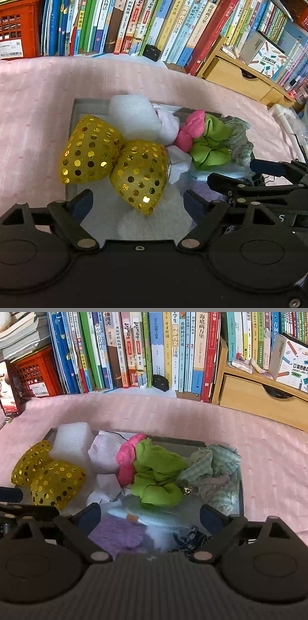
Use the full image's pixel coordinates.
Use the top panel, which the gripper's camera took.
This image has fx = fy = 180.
| farther one between the spot at pixel column 90, row 69 and the grey tray at column 84, row 102 | the spot at pixel column 90, row 69 |
| the spot at pixel column 5, row 69 depth | 21.3 centimeters |
| the spot at pixel column 33, row 101 depth | 21.3 centimeters |
| camera depth of the spot at pixel column 169, row 63 | 39.6 centimeters |
| farther target (the spot at pixel column 35, row 240, the spot at pixel column 28, row 139) | the spot at pixel column 28, row 139 |
| camera-to-spot at pixel column 44, row 87 distance | 23.1 centimeters |
